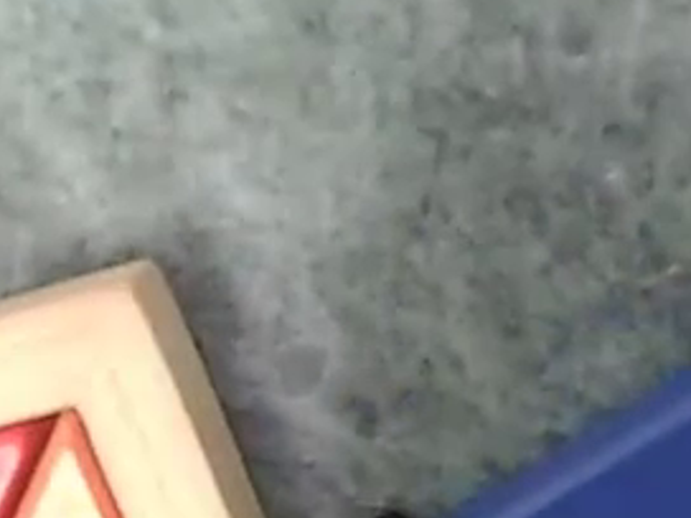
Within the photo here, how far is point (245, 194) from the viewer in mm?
127

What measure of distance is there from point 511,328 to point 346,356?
0.019 m

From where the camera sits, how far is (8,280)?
0.445ft

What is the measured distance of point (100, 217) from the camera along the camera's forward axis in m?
0.131

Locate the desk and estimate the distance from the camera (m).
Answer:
(407, 8), 0.118 m

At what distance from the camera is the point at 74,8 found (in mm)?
125

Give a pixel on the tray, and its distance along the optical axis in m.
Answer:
[191, 417], 0.125 m

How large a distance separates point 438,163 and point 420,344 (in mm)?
20

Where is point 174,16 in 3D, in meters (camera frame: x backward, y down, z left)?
(-0.123, -0.025, 0.017)

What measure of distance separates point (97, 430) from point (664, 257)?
0.208 ft

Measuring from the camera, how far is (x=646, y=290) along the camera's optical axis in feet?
0.399

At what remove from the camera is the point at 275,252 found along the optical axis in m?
0.129

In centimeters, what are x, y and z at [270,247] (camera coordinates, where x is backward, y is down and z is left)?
(-12.8, -0.1, 0.8)

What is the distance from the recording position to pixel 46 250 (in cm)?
13.4

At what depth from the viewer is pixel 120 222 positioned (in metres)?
0.131
